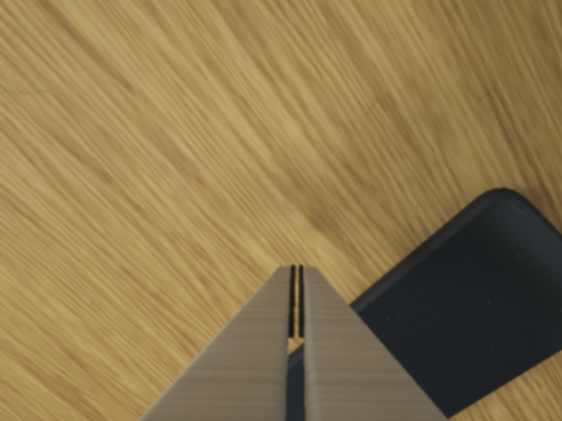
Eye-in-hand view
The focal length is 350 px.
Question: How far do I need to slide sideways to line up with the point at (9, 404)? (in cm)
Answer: 15.6 to the left

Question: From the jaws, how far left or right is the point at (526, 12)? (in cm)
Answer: 7.0 to the right

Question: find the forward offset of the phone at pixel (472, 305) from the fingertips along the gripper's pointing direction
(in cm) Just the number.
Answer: 1.5

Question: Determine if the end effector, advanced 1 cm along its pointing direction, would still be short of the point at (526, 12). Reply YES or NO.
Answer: YES

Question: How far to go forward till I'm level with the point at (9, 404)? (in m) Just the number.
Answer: 0.036

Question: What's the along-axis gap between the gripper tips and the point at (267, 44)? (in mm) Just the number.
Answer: 25

